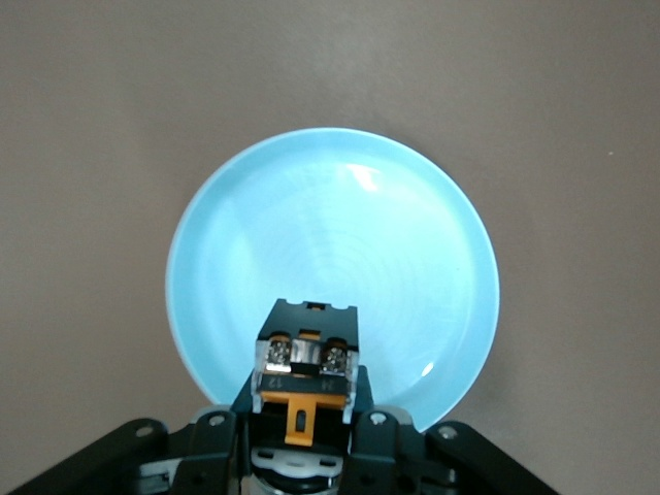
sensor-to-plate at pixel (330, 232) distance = 234 mm
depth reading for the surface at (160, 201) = 244 mm
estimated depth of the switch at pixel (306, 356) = 117 mm
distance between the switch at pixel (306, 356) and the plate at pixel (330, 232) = 124 mm
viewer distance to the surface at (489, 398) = 240 mm
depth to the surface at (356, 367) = 118 mm
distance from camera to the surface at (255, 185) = 231 mm
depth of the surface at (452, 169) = 228 mm
